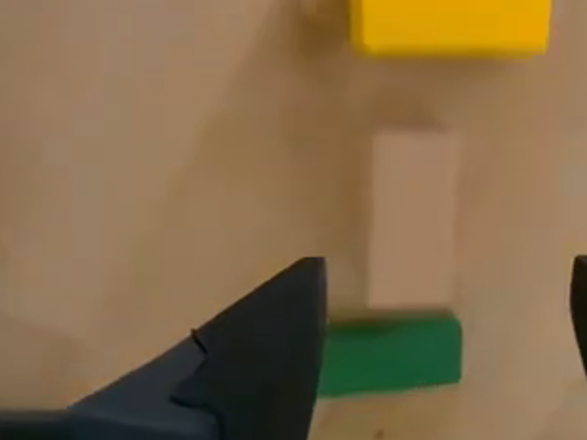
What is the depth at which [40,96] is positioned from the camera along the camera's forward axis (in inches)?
8.52

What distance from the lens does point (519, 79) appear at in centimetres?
23.3

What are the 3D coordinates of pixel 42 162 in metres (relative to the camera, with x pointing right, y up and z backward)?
(-0.085, 0.020, -0.224)

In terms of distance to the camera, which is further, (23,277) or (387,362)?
(387,362)

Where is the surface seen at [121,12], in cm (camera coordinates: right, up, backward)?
(-5.6, 6.9, -21.0)

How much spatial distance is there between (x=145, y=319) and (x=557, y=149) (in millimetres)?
178

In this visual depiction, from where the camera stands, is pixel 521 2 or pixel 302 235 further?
pixel 302 235

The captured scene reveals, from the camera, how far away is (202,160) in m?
0.230

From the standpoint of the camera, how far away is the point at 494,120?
0.237m

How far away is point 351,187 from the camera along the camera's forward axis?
240mm

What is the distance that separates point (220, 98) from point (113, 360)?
0.110m

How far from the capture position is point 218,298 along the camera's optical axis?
24.8cm

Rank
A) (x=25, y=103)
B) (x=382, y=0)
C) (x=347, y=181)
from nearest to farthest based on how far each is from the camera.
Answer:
(x=382, y=0)
(x=25, y=103)
(x=347, y=181)

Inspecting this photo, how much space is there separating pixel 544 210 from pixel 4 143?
0.680 ft

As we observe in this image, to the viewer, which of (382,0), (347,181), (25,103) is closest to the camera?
(382,0)

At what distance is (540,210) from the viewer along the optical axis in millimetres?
253

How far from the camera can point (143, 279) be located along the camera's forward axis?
9.53 inches

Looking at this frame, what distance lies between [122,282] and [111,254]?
0.039ft

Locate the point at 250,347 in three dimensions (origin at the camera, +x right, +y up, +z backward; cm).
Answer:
(-0.5, -1.5, -7.3)

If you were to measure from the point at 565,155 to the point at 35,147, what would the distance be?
203 millimetres

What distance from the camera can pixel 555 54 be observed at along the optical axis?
0.757 ft

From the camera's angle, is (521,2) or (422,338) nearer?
(521,2)

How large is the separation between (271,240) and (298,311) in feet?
0.513
